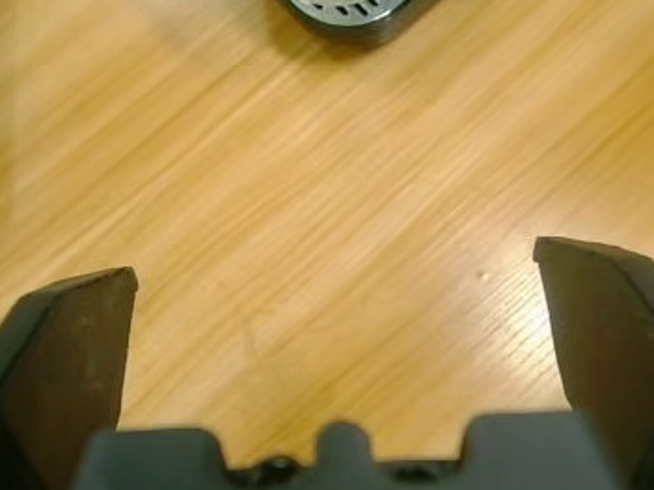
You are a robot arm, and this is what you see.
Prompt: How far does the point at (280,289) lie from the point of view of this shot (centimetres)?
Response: 24.0 cm or so.

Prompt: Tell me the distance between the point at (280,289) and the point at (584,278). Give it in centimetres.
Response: Estimated: 15.4 cm.

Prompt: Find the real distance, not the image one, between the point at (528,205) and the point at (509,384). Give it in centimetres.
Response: ~8.0 cm

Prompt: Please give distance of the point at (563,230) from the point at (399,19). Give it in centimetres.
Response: Close to 11.8 cm.

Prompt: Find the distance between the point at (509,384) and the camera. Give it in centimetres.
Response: Its depth is about 22.8 cm.

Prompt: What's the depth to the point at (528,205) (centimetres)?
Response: 25.0 cm.

